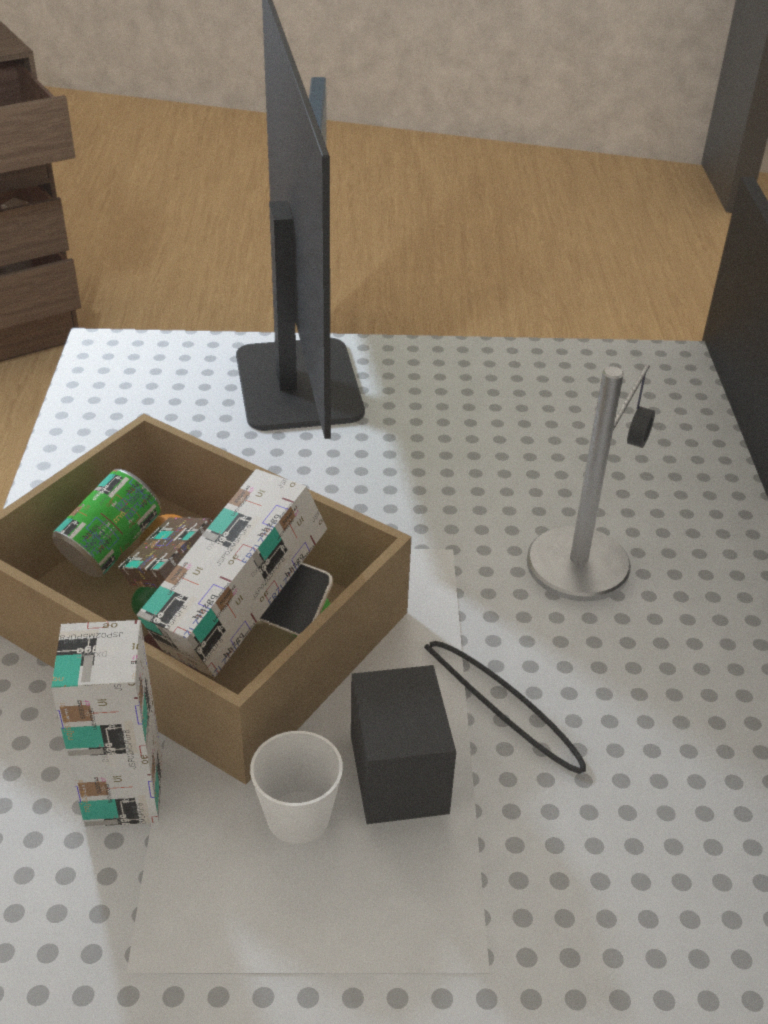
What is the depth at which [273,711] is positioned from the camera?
3.817 feet

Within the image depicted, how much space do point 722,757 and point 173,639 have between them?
1.914ft

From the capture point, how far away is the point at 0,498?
8.400 ft

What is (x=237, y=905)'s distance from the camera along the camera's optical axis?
3.518ft

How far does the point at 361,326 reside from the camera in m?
3.151

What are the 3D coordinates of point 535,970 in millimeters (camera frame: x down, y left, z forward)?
(408, -135, 1033)

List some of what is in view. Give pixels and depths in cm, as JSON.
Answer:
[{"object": "monitor", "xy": [297, 266], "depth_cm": 153.9}]

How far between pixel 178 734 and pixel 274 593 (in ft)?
0.576

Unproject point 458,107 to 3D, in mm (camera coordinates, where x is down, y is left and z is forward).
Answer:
(-1428, -263, 4099)

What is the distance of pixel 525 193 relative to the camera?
381.3 centimetres

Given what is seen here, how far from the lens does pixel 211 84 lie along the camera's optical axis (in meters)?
4.262

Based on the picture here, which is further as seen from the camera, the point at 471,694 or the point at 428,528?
the point at 428,528

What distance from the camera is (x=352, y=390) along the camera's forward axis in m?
1.702

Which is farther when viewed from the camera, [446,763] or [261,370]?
[261,370]

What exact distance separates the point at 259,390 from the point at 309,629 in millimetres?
606

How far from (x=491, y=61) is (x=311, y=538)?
3.169m

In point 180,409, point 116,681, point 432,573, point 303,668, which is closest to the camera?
point 116,681

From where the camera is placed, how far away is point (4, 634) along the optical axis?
1314 millimetres
